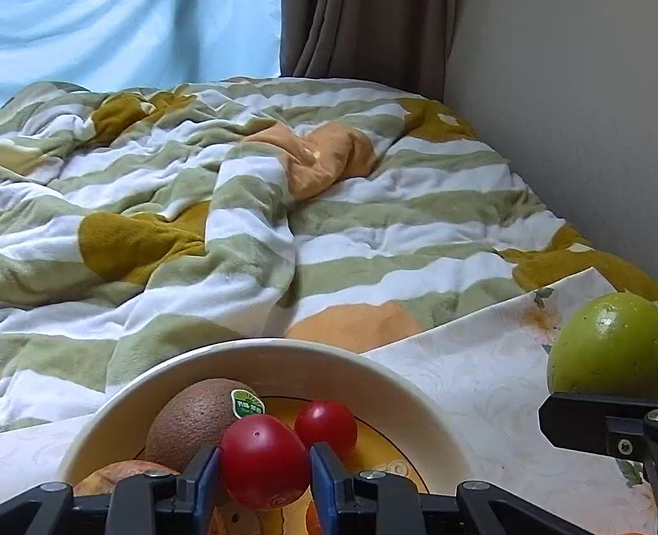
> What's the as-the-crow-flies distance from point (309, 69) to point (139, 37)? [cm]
47
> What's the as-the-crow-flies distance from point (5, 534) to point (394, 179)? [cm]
77
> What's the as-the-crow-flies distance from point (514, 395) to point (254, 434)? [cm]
20
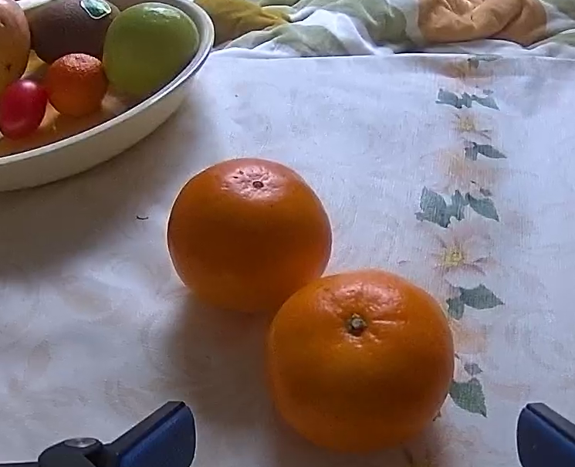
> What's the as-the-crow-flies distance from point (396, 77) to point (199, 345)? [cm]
21
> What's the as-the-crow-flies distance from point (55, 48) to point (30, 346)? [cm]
20
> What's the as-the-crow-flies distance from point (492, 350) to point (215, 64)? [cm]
24
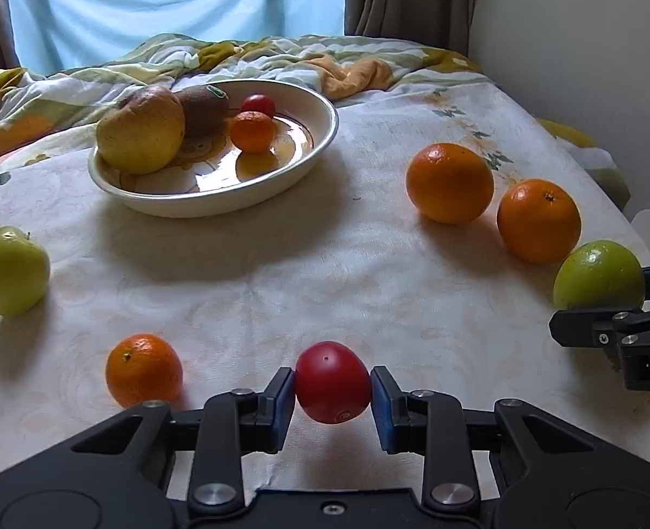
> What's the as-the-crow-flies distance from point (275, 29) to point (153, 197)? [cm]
141
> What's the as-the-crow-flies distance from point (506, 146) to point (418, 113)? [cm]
9
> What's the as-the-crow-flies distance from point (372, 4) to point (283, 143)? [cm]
119
